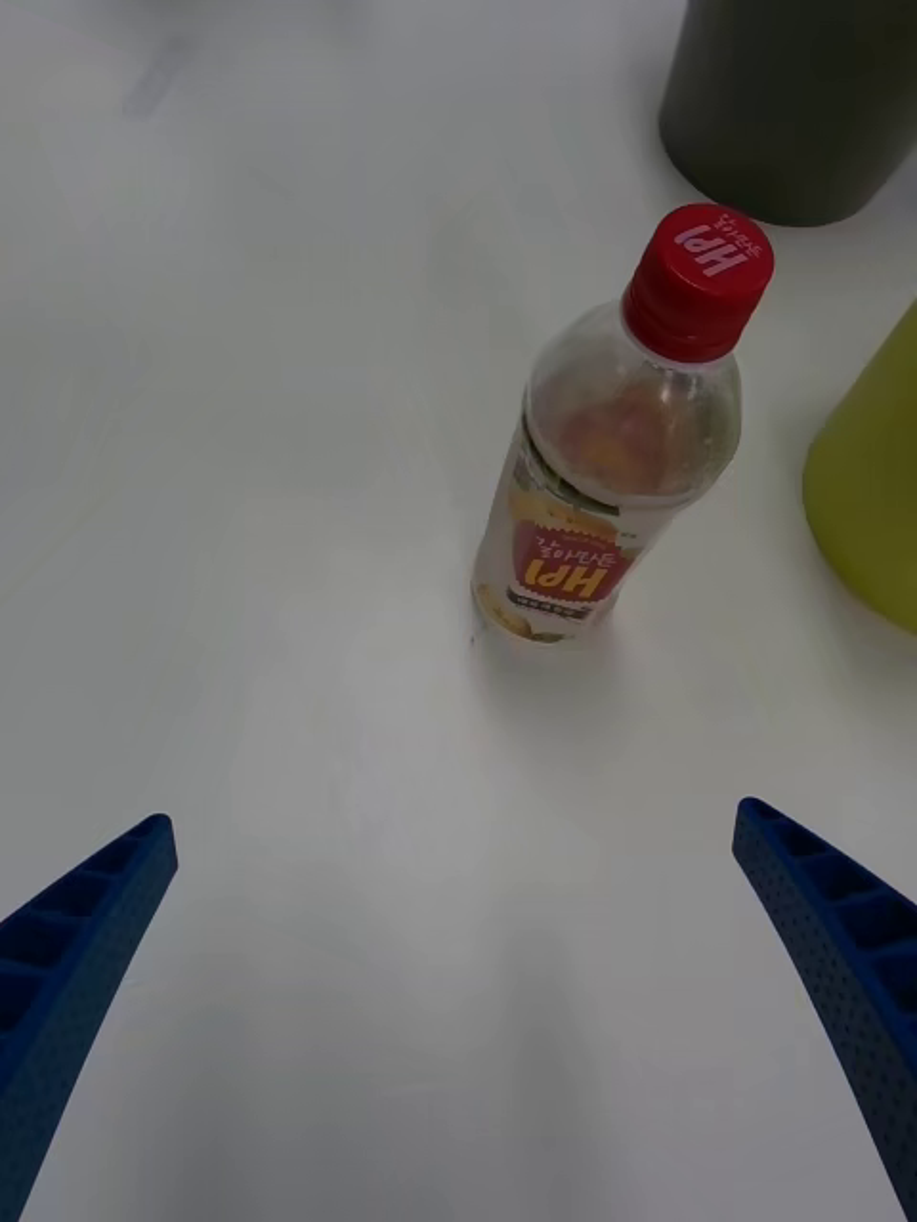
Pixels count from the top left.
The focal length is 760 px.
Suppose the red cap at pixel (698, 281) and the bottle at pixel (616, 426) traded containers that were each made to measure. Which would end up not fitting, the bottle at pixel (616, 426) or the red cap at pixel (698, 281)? the bottle
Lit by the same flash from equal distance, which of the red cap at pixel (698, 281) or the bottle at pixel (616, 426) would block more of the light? the bottle
